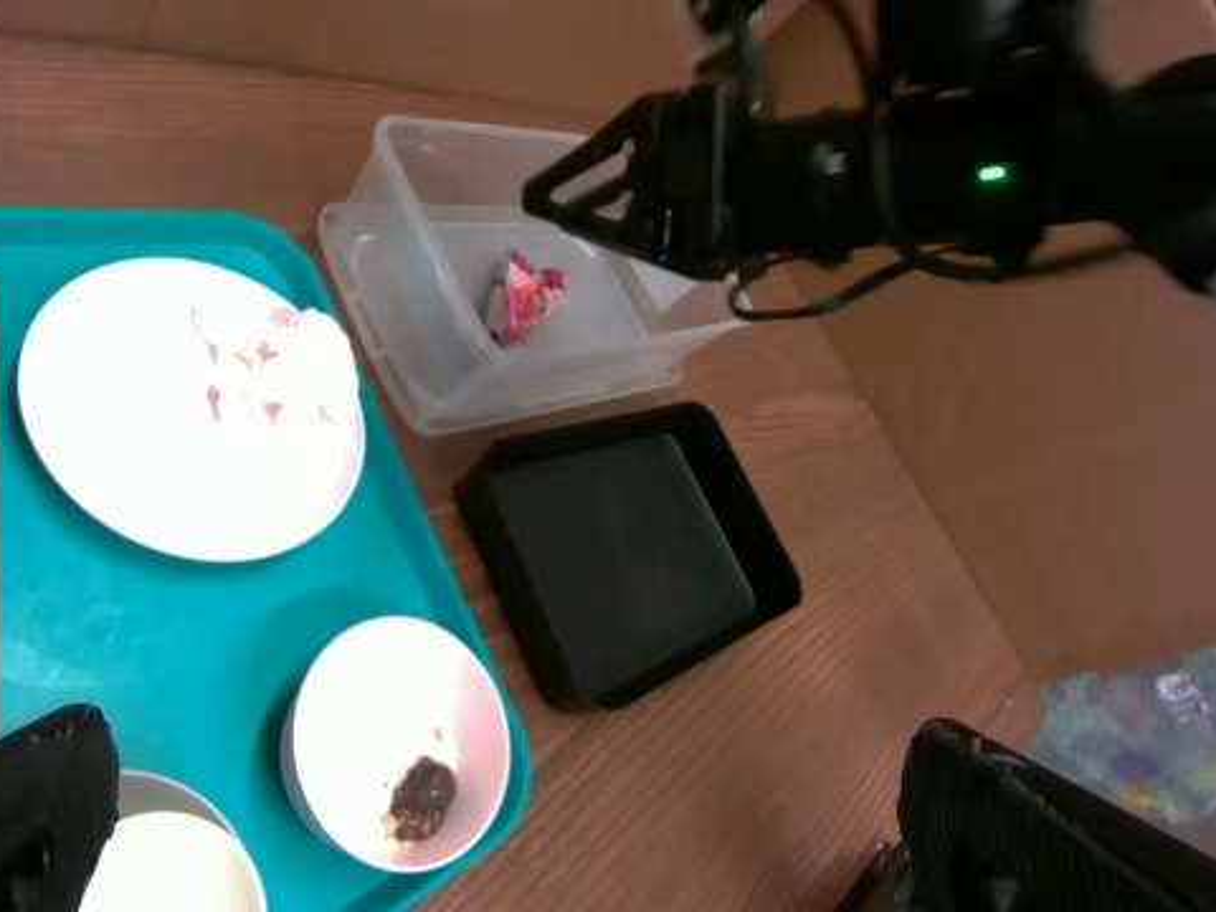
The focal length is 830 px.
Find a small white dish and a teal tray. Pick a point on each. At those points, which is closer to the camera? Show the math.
Small white dish: pixel (399, 700), depth ≈ 44.6 cm
Teal tray: pixel (163, 637), depth ≈ 40.1 cm
Depths: 40.1 < 44.6
Closer to the camera: teal tray
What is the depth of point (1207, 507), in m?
0.811
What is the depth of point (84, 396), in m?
0.423
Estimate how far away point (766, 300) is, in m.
0.959
